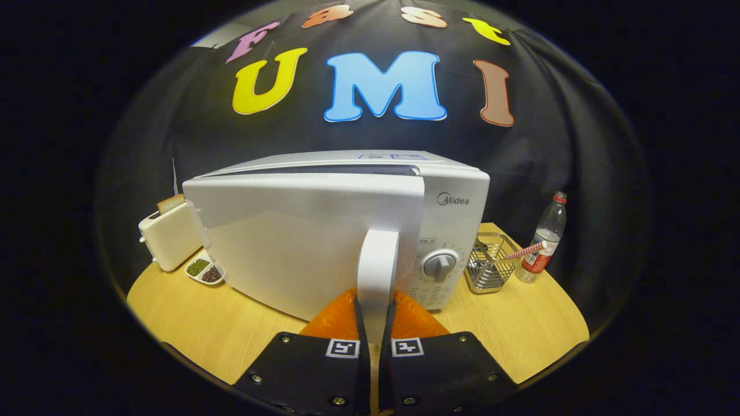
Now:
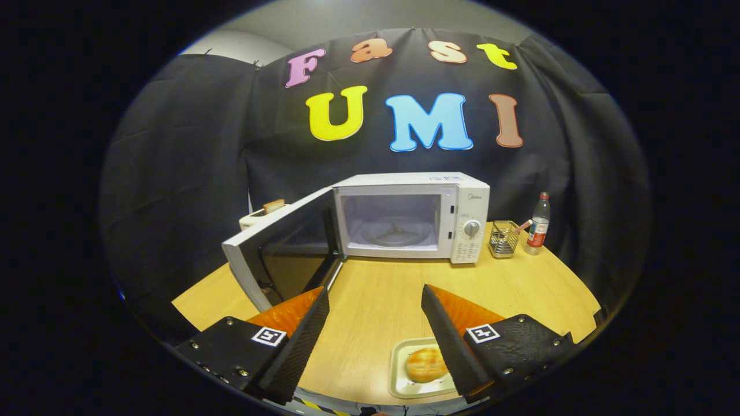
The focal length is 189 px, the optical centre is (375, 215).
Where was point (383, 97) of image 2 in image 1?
[325, 58]
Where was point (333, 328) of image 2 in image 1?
out of view
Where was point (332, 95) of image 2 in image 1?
[265, 61]
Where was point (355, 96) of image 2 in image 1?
[290, 59]
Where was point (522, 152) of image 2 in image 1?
[513, 134]
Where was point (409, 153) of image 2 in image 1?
[350, 125]
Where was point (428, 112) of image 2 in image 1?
[383, 70]
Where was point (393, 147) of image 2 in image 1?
[328, 115]
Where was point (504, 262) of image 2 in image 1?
[487, 298]
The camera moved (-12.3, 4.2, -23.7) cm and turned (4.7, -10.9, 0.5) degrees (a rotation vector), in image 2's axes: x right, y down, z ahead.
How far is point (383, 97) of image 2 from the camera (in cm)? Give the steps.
In image 1: (325, 58)
Lens distortion: too large to triangulate
Estimated depth ≈ 67.8 cm
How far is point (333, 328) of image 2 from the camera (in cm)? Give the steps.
In image 1: out of view, so can't triangulate
Estimated depth ≈ 28.4 cm
